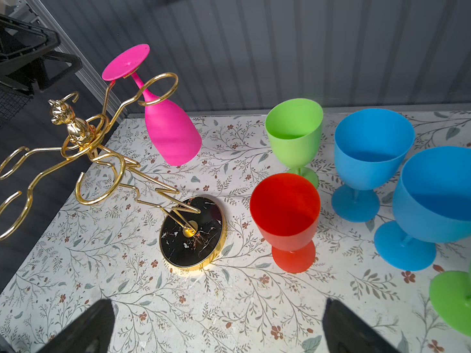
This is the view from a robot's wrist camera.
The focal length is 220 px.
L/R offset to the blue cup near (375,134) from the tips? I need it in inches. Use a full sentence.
The sideways correction needed to align the end effector with the blue cup near (375,134) is 8.7 in right.

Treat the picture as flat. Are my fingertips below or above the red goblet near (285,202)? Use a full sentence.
The fingertips appear below the red goblet near (285,202) in the picture.

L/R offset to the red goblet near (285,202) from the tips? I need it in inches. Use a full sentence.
The sideways correction needed to align the end effector with the red goblet near (285,202) is 3.9 in right.

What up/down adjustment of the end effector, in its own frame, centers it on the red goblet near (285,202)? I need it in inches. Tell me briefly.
Go 2.7 in down.

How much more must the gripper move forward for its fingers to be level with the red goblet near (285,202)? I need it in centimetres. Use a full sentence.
Along the tool axis, the red goblet near (285,202) sits beyond the tool tip by 20.7 cm.

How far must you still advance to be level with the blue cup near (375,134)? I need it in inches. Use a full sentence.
Looking down the gripper's axis, the fingertips are behind the blue cup near (375,134) by 9.3 in.

